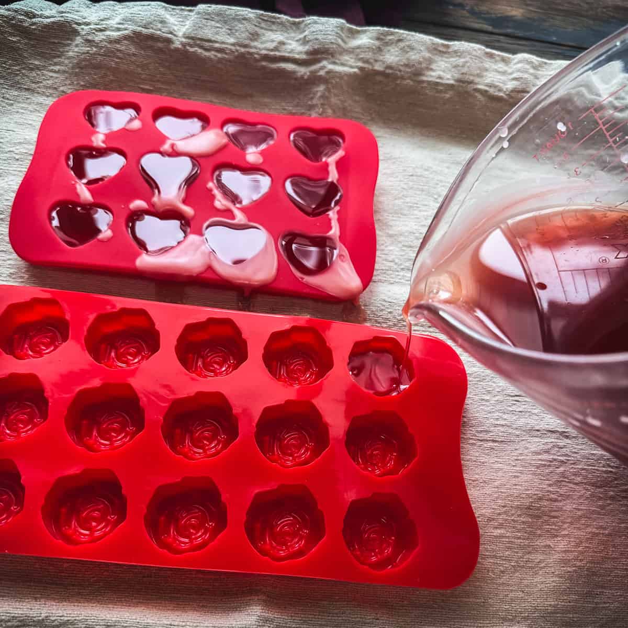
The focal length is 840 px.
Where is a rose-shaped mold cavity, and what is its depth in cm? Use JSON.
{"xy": [84, 506], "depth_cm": 32.2}
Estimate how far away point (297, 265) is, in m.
0.355
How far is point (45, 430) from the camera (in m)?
0.318
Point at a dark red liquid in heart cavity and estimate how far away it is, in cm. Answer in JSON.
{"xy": [79, 222], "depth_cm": 35.4}
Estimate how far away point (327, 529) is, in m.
0.315
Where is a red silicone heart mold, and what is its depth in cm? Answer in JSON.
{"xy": [200, 194], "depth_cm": 36.2}
